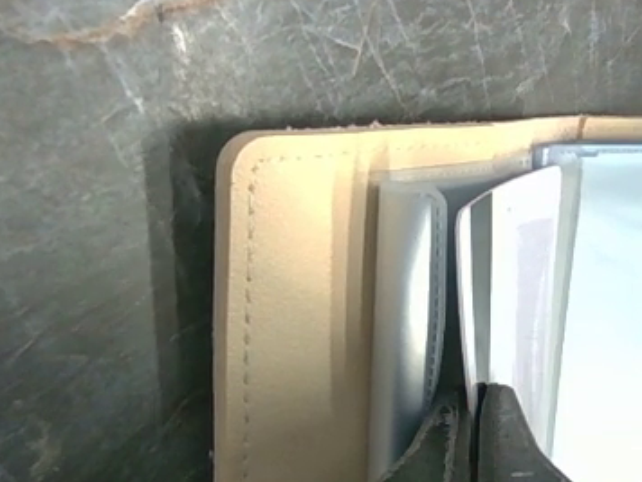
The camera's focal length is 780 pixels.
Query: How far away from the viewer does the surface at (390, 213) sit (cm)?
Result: Around 12.6 centimeters.
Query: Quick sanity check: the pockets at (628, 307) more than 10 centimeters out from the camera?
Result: yep
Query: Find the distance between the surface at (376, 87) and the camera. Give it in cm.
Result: Estimated at 12.6 centimeters.
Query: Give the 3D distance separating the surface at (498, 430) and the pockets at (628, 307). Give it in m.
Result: 0.085 meters or so.
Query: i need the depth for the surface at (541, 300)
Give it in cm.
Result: Close to 15.8 centimeters.
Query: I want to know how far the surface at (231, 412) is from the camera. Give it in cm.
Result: Roughly 11.1 centimeters.
